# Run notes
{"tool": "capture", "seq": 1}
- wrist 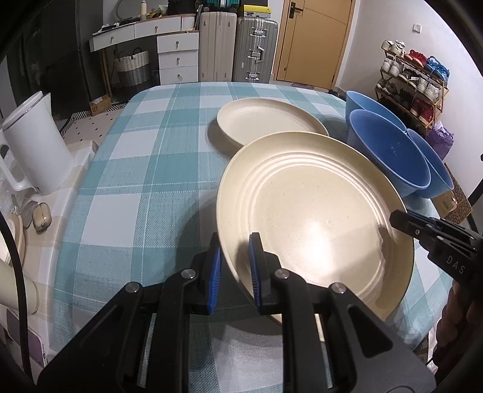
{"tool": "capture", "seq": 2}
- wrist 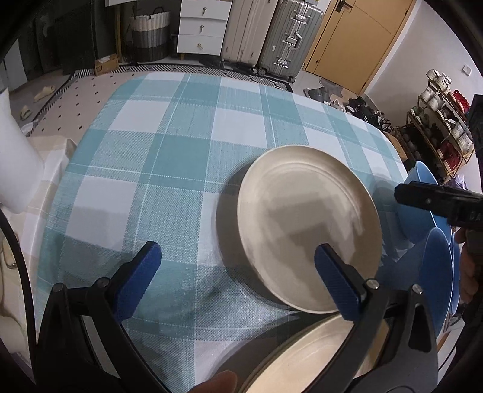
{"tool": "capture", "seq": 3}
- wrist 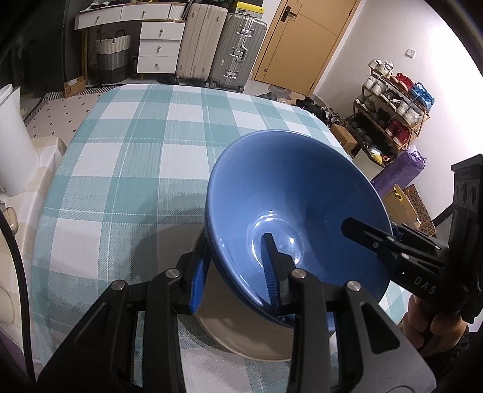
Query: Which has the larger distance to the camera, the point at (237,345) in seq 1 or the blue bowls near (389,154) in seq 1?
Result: Farther: the blue bowls near (389,154) in seq 1
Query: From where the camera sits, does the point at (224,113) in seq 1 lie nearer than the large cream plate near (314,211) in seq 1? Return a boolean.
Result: false
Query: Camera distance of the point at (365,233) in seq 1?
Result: It's about 17.7 centimetres away.
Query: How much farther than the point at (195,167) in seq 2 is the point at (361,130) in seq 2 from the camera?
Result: I'd say 18.2 centimetres.
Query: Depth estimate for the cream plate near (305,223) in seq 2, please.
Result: Its depth is about 22.6 centimetres.
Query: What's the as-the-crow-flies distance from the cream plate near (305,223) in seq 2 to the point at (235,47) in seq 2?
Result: Around 166.6 centimetres, point to point.
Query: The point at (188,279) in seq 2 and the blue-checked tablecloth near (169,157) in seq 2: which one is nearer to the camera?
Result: That's the point at (188,279) in seq 2.
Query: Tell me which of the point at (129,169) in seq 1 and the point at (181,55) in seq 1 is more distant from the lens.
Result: the point at (181,55) in seq 1
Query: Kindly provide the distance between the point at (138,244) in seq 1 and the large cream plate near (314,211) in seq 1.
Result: I'd say 20.7 centimetres.
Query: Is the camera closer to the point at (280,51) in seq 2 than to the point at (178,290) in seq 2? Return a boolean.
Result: false
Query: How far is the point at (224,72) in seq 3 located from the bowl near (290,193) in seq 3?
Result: I'd say 191.2 centimetres.
